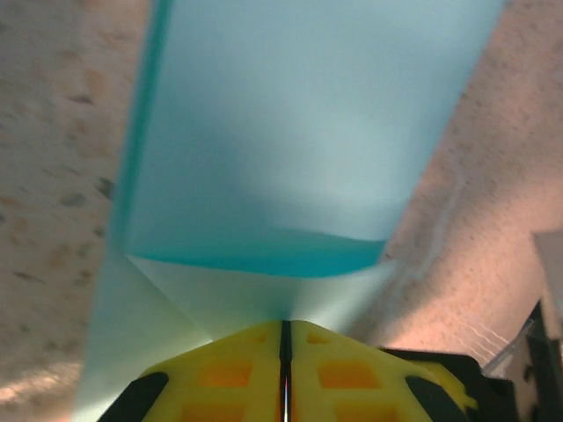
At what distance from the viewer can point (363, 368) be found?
0.067m

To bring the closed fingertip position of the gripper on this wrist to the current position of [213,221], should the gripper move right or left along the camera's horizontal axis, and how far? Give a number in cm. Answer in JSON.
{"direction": "left", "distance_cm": 1.7}

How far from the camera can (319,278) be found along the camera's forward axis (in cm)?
11.1

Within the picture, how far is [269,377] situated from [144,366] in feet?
0.134

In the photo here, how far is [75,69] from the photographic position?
51 mm

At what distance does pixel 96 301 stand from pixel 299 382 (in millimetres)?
43

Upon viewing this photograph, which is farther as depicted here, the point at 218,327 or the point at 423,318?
the point at 423,318

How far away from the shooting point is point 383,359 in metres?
0.068

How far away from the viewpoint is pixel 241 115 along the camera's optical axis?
0.072m

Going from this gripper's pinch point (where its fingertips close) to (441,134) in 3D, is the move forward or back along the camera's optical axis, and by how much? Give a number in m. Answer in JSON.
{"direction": "forward", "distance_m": 0.031}

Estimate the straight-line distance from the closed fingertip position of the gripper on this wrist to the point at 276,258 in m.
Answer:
0.021

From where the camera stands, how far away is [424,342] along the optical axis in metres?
0.224

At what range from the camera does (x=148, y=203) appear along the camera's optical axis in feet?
0.221

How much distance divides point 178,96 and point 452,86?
3.75 inches

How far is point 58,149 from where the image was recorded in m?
0.054

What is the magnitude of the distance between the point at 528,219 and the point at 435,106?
0.661 feet

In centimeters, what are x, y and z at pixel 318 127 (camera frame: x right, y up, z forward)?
(0.9, 2.1, 8.6)

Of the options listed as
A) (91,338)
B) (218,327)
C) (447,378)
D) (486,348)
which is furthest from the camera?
(486,348)

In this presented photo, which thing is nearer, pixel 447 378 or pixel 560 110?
pixel 447 378

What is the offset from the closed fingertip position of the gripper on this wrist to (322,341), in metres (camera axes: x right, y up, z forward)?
(0.008, 0.005, -0.017)

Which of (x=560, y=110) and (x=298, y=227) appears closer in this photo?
(x=298, y=227)

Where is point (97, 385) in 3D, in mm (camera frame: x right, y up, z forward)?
(-42, -40, 78)

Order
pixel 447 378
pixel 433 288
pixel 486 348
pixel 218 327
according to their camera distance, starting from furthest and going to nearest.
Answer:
pixel 486 348
pixel 433 288
pixel 447 378
pixel 218 327

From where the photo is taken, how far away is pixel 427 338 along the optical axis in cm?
22.5

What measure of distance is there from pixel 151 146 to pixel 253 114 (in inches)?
0.90

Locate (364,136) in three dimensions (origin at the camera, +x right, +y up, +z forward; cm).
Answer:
(2.4, 2.1, 9.8)

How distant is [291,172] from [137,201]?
3.8 centimetres
